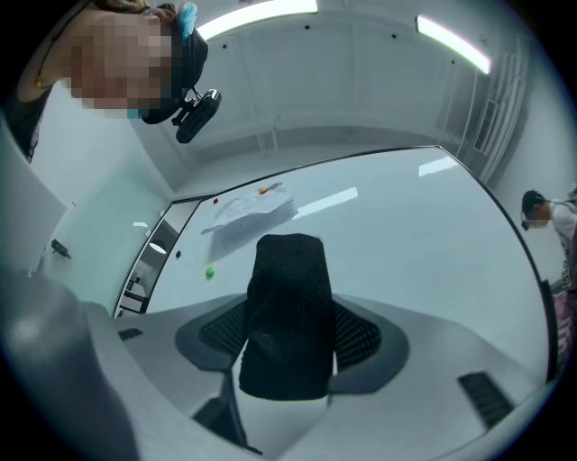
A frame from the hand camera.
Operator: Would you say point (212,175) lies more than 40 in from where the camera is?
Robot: Yes
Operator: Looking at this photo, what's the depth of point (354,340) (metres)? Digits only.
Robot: 0.061
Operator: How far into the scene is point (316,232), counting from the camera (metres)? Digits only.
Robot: 0.294
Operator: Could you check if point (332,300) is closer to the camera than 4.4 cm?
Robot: No
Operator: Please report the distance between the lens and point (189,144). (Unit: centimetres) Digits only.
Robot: 179.2
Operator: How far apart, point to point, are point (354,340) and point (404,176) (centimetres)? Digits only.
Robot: 42.9
